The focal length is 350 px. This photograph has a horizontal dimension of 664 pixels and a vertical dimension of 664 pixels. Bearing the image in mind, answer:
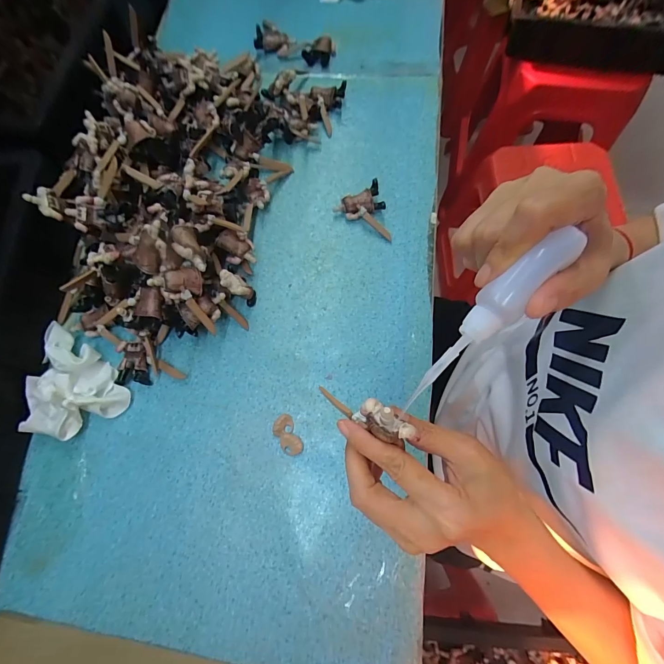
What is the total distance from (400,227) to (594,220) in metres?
0.27

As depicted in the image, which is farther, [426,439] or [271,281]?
[271,281]

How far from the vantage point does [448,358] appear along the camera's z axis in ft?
0.60

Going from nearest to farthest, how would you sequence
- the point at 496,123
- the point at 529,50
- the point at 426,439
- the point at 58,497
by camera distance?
the point at 426,439 < the point at 58,497 < the point at 529,50 < the point at 496,123

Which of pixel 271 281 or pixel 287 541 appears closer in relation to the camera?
pixel 287 541

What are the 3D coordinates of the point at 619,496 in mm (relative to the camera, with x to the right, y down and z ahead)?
(164, 95, 203)

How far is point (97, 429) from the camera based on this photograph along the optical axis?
0.35 meters

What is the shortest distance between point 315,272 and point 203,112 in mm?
247

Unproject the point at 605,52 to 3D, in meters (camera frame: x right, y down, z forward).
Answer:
(0.580, -0.595, 0.803)

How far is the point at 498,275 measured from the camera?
0.18m

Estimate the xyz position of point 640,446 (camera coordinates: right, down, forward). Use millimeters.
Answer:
(167, 63, 195)

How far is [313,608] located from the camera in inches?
11.73

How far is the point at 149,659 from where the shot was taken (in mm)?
272

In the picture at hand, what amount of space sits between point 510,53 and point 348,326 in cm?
84.2

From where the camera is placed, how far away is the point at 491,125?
0.95 metres

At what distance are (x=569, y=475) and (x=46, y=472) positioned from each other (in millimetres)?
470

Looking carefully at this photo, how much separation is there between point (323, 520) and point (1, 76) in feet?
2.33

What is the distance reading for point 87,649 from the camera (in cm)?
27.0

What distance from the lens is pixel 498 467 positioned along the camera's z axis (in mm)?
208

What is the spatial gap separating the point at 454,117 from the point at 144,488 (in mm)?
1558

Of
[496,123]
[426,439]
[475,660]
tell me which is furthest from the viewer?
[496,123]

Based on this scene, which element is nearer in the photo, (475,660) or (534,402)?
(534,402)

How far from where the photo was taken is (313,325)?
1.293 ft
